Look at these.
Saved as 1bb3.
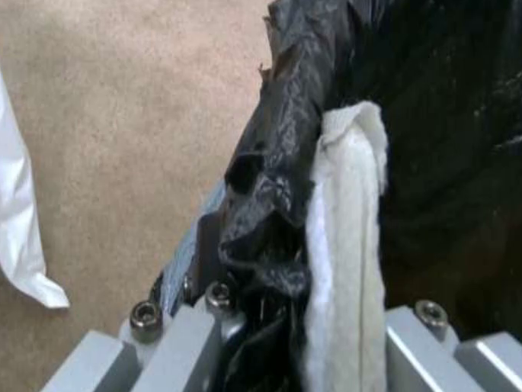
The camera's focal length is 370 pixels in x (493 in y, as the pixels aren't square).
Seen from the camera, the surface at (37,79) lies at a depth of 27.4 inches.
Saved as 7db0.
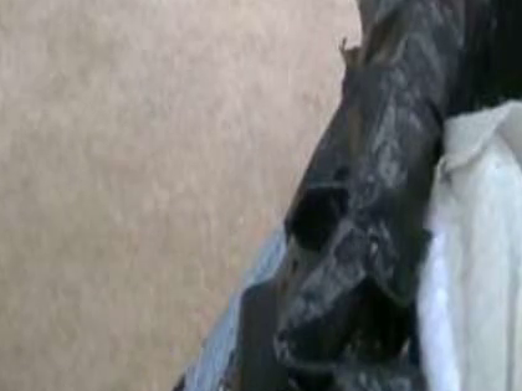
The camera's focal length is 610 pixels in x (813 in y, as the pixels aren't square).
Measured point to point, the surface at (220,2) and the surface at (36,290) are 17.0 inches apart.
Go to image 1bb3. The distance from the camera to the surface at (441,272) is 8.8 inches.
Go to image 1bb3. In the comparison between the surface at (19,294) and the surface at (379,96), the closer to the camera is the surface at (379,96).
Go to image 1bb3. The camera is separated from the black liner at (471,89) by 6.9 inches.
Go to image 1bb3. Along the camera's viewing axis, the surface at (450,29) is 6.2 inches out.
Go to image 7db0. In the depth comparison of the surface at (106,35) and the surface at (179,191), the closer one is the surface at (179,191).
